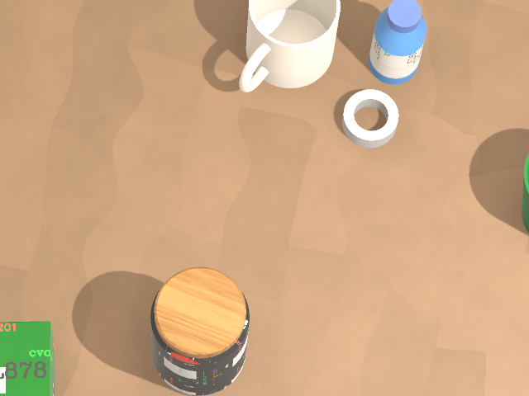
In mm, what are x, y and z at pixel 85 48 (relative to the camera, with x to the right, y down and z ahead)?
(-168, -141, 2072)

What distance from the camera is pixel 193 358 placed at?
6.090 feet

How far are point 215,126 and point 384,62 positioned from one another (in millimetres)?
168

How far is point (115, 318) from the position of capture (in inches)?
78.10

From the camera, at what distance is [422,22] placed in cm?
199.6

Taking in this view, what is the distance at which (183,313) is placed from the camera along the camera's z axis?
1.85 metres

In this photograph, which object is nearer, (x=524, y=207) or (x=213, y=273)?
(x=213, y=273)

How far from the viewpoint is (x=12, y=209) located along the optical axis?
201.5 cm

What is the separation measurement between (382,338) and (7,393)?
0.35m

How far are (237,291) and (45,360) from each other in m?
0.18

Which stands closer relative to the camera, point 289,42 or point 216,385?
point 216,385

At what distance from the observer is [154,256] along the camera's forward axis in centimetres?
200.5

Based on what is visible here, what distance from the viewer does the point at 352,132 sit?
2032 mm

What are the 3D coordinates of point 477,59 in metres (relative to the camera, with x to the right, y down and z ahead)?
(0.201, -0.131, 2.082)

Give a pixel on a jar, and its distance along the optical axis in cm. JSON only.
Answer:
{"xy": [199, 331], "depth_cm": 184.7}

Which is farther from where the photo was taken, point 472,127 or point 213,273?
point 472,127

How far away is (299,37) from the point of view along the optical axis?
2.08m

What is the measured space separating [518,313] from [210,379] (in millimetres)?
296
